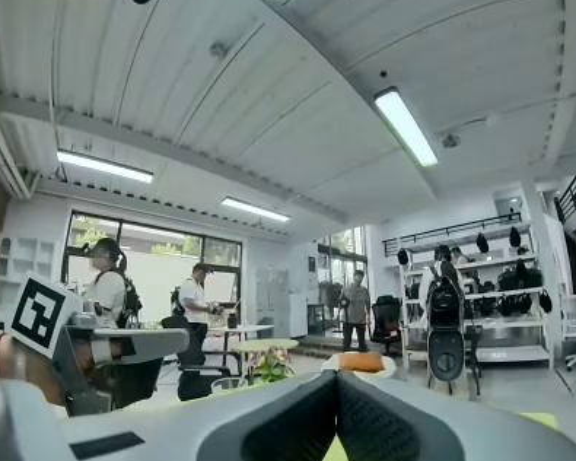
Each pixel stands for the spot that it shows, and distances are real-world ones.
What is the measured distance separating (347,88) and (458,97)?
3.794ft

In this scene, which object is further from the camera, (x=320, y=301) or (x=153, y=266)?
(x=320, y=301)

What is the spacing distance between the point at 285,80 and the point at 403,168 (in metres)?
1.976

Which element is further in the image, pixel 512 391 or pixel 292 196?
pixel 292 196

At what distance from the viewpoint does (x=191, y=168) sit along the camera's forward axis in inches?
113.18

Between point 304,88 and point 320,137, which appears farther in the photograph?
point 320,137

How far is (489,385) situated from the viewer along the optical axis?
1391mm

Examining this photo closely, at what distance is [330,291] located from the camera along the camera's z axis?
17.389ft

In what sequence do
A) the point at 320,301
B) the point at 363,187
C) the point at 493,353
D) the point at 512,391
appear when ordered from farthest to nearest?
the point at 320,301 > the point at 363,187 > the point at 493,353 > the point at 512,391

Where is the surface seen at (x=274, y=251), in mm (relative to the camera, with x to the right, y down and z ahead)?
(-327, 509, 5414)

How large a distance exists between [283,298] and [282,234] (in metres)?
1.635

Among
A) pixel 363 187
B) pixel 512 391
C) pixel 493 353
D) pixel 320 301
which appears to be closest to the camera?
pixel 512 391

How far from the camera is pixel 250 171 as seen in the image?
10.695 ft

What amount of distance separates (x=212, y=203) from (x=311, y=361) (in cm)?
350.4

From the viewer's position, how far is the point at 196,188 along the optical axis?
373.3 cm

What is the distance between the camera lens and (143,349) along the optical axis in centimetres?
20.1

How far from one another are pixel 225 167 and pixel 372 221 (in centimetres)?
286.0

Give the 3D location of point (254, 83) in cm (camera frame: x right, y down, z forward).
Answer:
(-34.4, -133.0, 190.1)

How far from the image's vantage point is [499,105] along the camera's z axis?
4.991 ft

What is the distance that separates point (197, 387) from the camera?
4.535 feet

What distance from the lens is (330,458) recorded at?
0.841 feet

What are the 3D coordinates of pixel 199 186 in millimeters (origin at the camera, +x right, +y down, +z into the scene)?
(-1464, -740, 3651)

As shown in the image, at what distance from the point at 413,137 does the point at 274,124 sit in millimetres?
1441
